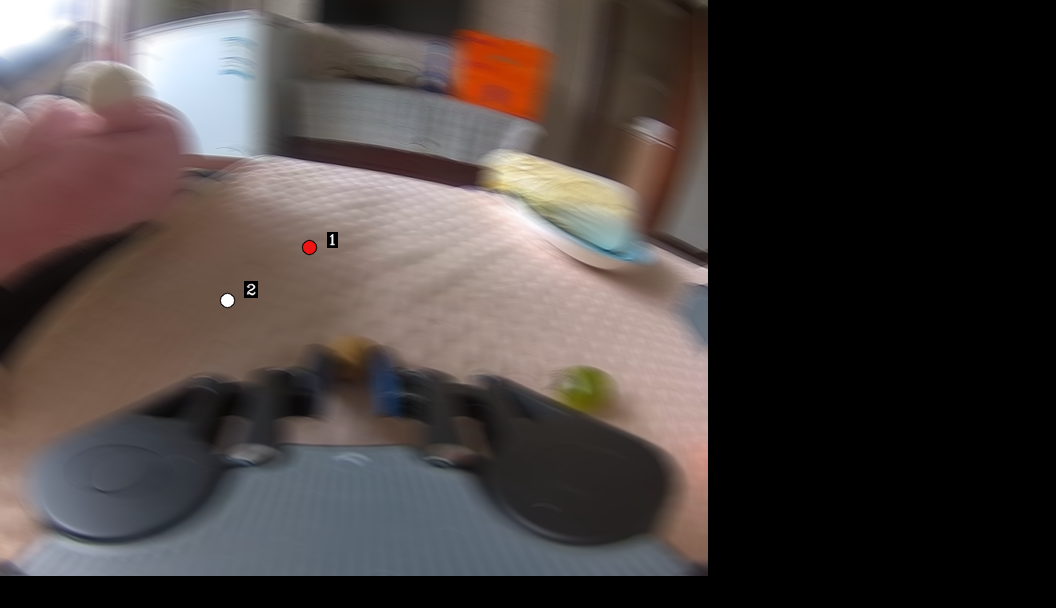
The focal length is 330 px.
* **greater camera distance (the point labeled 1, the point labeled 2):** point labeled 1
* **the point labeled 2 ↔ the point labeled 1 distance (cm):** 8
